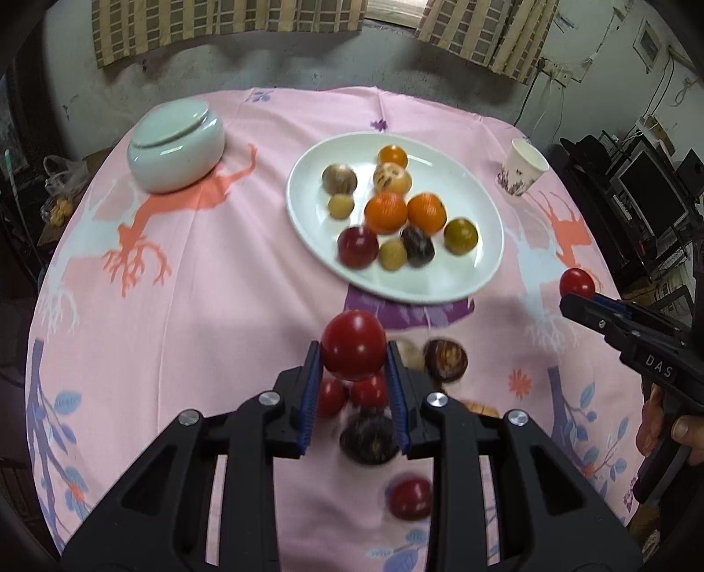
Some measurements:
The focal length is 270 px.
For an observer opposite the camera and looking at it, does the red tomato @ (353,342) appear to the left of the paper cup @ (524,165)?
no
After a top-bottom mirror of this image, would the paper cup @ (524,165) sit in the left or right half?
right
If depth is the z coordinate along the optical axis, pointing away from the lens, is the depth of the red tomato @ (353,342) lower than that of the paper cup @ (524,165)?
yes
From the camera's own point of view, is the pink cloth @ (181,300) toward its left or right?
left
